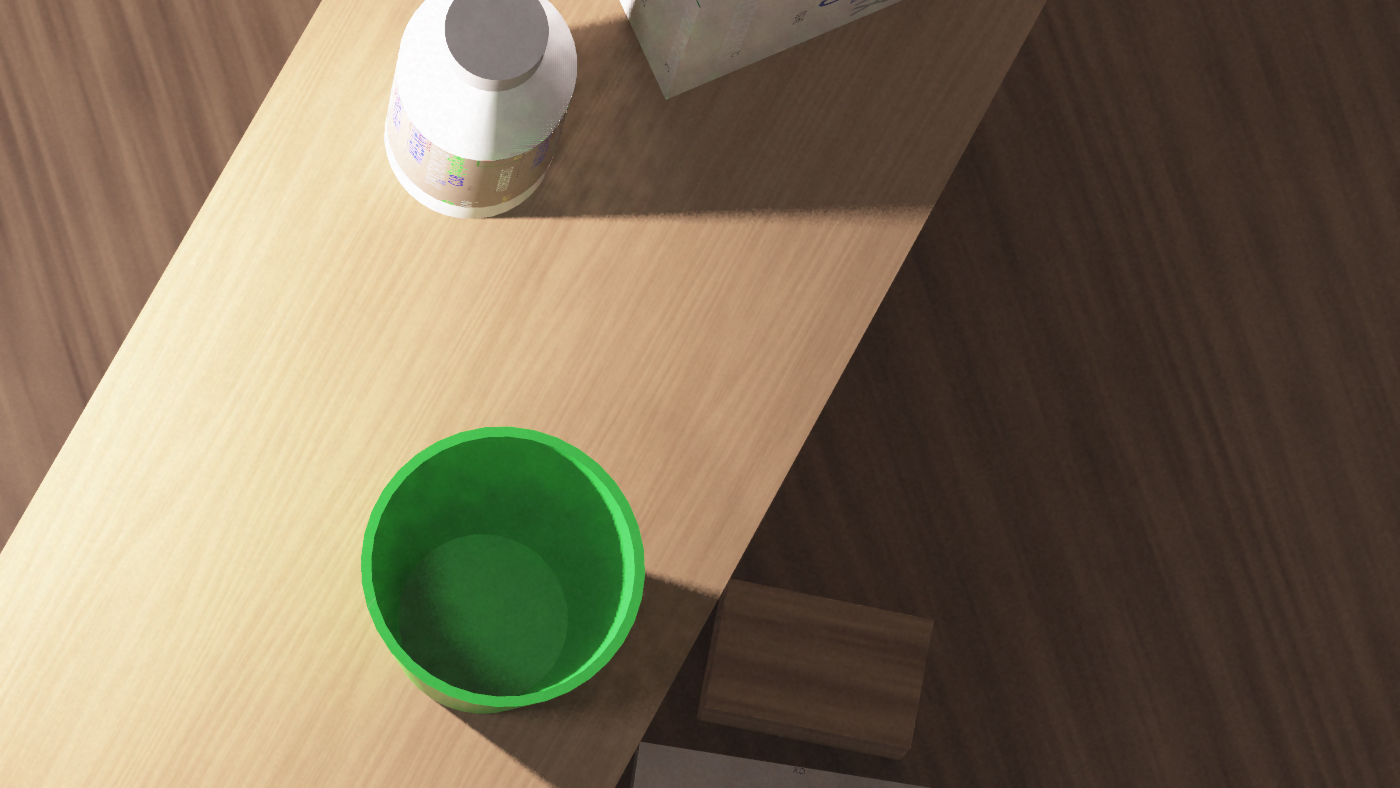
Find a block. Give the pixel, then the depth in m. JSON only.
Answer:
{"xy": [815, 669], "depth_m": 2.241}

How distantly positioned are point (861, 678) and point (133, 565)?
50.5 centimetres

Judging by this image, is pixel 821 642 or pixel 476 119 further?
pixel 821 642

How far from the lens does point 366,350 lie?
5.960ft

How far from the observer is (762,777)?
224.4 cm

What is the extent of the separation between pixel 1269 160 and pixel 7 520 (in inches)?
20.00

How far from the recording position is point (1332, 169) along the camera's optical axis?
2.334 m

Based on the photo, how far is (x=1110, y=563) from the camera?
2.293 m

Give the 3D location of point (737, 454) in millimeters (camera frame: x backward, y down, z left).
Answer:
(-1821, 18, -11)

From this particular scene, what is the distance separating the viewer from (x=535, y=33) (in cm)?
171.2

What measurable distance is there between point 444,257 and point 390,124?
0.049 metres

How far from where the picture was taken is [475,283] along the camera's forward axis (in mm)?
1824

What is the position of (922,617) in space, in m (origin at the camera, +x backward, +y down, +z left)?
(-2.249, 0.084, -0.084)

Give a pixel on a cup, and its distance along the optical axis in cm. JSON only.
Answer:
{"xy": [502, 568], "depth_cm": 180.3}

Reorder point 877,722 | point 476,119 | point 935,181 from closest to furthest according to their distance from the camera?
1. point 476,119
2. point 935,181
3. point 877,722

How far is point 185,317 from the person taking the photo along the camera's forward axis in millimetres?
1813

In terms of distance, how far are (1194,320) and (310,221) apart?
583 mm

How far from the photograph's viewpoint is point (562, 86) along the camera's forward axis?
1.743 metres

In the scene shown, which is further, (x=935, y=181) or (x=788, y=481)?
(x=788, y=481)
